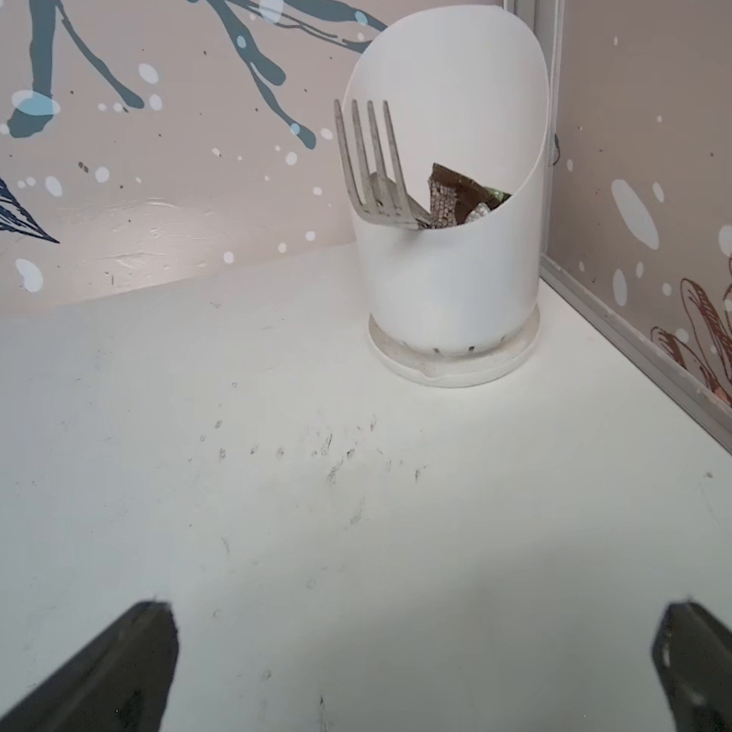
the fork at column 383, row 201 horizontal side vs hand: Left
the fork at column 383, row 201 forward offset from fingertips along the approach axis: 8.4 inches
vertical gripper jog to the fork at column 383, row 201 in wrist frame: 1.1 inches up
